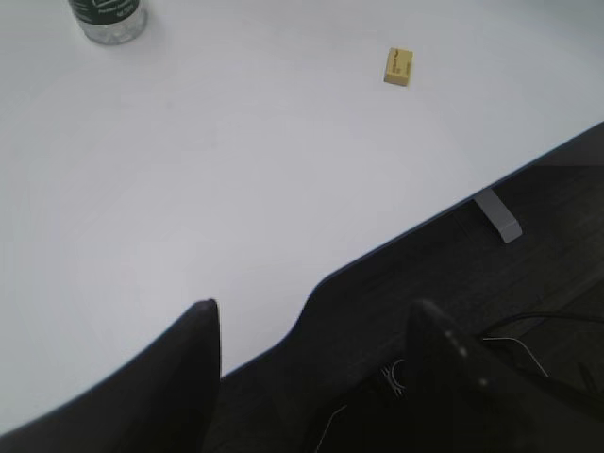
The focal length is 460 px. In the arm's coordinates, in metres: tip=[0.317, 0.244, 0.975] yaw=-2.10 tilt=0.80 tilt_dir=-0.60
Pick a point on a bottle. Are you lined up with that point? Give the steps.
Bottle: at (111, 23)
Spot straight below the gripper: (271, 412)
Error right in the image ≈ -0.154 m
Error up in the image ≈ 0.287 m
Image right, in the arm's axes = (cos(yaw), sin(yaw)) = (cos(-2.10), sin(-2.10)) = (-0.505, -0.863)
Image up, in the arm's axes = (-sin(yaw), cos(yaw)) = (0.863, -0.505)
Move = error right × image right + error up × image up = -0.154 × (-0.505, -0.863) + 0.287 × (0.863, -0.505) = (0.325, -0.012) m
Goal = tip + move = (0.317, 0.244) + (0.325, -0.012) = (0.642, 0.232) m
Distance to move = √(0.325² + (-0.012)²) = 0.325 m
Lined up (within 0.02 m)? 0.325 ≥ 0.02, so no
